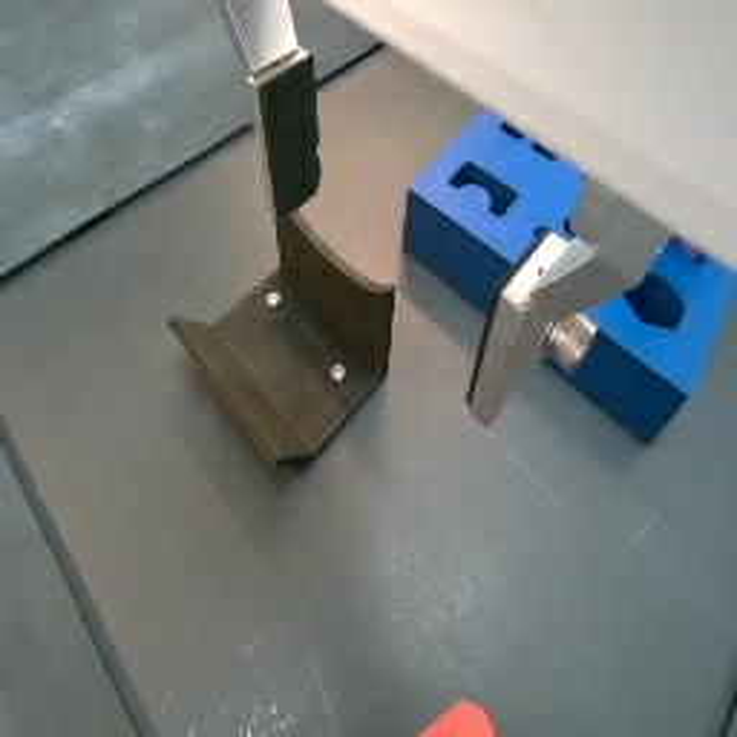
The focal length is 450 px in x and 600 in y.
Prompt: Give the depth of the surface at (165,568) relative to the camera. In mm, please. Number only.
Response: 278

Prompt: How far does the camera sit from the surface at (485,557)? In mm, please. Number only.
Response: 284

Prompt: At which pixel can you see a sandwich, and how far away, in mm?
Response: no sandwich in view

